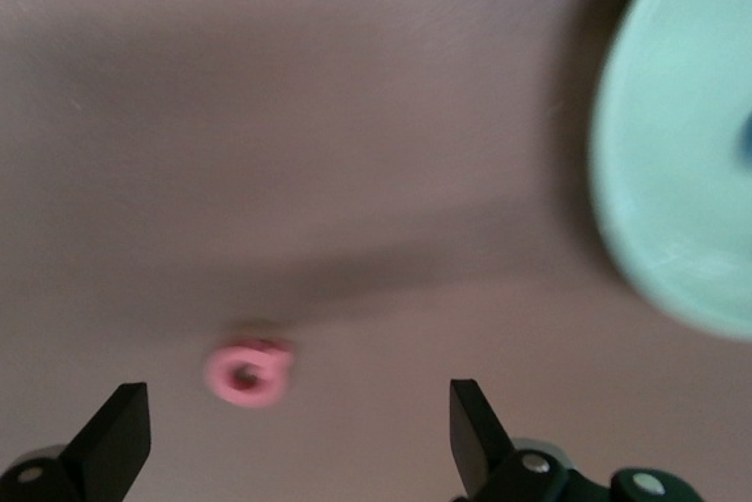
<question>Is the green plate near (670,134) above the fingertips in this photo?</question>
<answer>Yep</answer>
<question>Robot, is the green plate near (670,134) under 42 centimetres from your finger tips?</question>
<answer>Yep</answer>
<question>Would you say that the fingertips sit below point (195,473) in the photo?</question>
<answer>Nope</answer>
